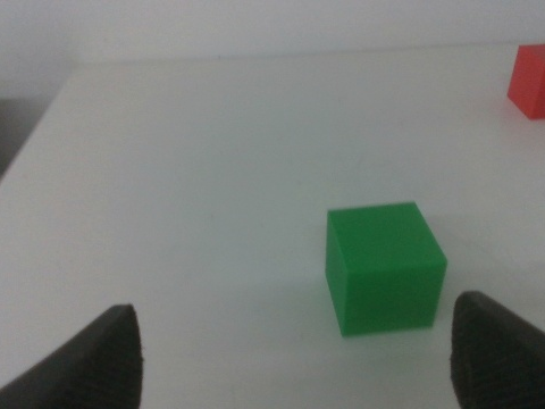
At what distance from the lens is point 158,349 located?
10.66 inches

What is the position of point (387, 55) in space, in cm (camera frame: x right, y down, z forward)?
(13.4, -17.4, 59.5)

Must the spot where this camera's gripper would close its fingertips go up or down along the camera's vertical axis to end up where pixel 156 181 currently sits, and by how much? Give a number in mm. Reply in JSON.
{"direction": "up", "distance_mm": 47}

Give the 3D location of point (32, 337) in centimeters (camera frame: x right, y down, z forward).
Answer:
(-12.9, 7.2, 28.2)

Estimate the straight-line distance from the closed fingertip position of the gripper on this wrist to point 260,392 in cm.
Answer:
14.3

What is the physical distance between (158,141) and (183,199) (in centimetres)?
9.7

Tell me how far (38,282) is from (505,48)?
0.545 m

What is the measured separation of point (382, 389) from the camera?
0.798 feet

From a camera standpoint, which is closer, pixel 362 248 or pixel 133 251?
pixel 362 248

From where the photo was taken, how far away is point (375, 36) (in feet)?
1.963

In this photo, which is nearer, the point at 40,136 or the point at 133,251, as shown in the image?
the point at 133,251

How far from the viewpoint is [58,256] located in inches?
13.24

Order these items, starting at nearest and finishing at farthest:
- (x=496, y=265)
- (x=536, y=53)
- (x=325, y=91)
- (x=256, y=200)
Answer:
1. (x=496, y=265)
2. (x=256, y=200)
3. (x=536, y=53)
4. (x=325, y=91)

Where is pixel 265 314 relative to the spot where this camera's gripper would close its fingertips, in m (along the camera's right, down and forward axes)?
(-0.012, 0.032, 0.167)

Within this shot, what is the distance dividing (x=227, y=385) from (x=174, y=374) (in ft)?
0.093

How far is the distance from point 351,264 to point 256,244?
102 millimetres

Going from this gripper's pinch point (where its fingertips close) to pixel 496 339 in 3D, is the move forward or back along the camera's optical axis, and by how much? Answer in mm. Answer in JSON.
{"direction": "back", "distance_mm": 25}

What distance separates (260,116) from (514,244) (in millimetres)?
258

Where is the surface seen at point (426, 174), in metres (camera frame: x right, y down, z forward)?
(0.118, -0.023, 0.390)

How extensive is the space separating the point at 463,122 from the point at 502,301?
218mm

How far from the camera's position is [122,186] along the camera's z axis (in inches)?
15.73

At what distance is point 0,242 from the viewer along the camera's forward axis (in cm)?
35.3

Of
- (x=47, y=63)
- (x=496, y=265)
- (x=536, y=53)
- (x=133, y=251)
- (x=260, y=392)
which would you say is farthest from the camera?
(x=47, y=63)

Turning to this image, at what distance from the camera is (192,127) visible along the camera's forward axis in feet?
1.556

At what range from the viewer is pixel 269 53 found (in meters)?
0.609

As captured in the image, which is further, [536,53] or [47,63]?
[47,63]

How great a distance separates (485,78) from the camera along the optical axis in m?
0.527
